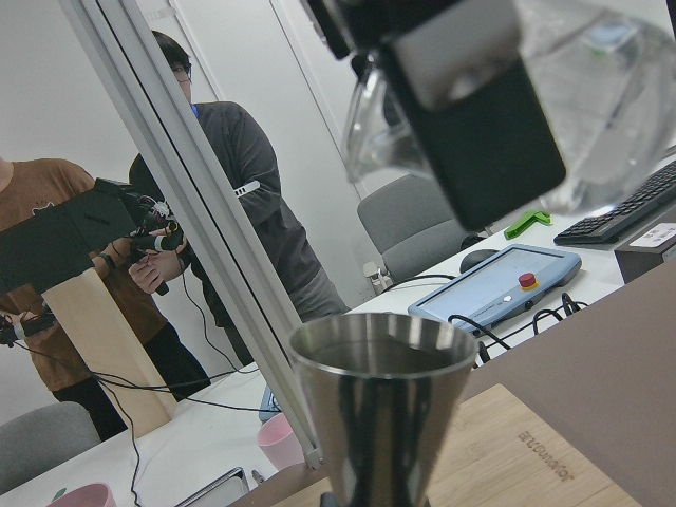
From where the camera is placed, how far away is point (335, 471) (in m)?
0.225

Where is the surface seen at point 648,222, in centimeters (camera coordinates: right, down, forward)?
(61.1, -6.7, 96.8)

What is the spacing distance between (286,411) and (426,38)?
1.540 ft

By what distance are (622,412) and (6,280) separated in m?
1.129

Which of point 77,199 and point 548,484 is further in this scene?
point 77,199

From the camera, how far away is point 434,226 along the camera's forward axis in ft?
6.953

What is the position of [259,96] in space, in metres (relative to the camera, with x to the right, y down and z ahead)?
(-0.376, -0.758, 2.333)

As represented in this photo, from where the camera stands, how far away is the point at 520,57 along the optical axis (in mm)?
135

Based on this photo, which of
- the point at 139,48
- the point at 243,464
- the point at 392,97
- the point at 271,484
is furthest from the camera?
the point at 243,464

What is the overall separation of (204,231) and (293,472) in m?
0.292

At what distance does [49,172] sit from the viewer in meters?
1.497

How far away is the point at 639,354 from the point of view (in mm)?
493

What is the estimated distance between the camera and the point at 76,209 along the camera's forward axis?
1.037 meters

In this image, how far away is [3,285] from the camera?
103.5 cm

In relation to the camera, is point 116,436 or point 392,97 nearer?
point 392,97

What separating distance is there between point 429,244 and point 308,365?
1.927m

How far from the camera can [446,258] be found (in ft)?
6.825

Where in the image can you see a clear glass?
[596,95]
